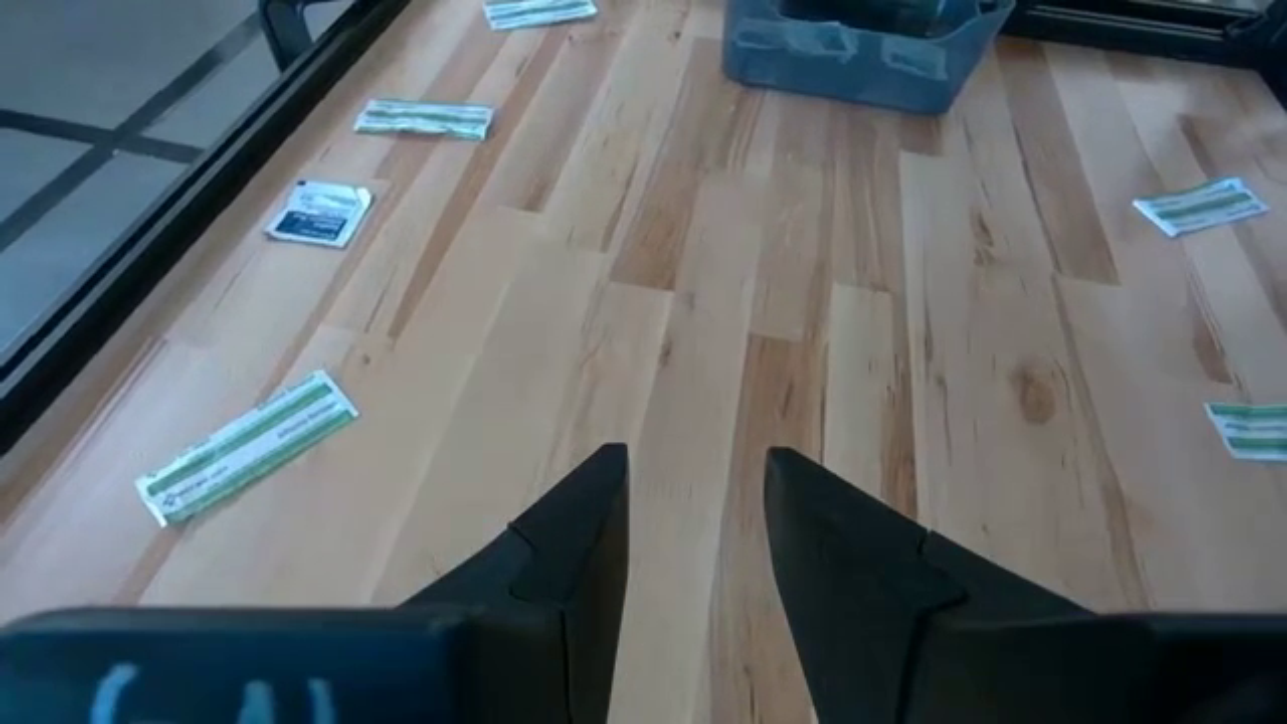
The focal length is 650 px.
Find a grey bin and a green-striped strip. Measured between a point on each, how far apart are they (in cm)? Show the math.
Grey bin: pixel (895, 63), depth ≈ 47.3 cm
Green-striped strip: pixel (274, 419), depth ≈ 31.1 cm
Offset across the image ≈ 43.8 cm
Depth offset = 47.3 − 31.1 = 16.2 cm
Straight-line distance = √(offset across the image² + depth offset²) = √(43.8² + 16.2²) = 46.7 cm
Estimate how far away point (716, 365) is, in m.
0.345
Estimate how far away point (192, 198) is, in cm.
37.7
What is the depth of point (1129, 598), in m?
0.281
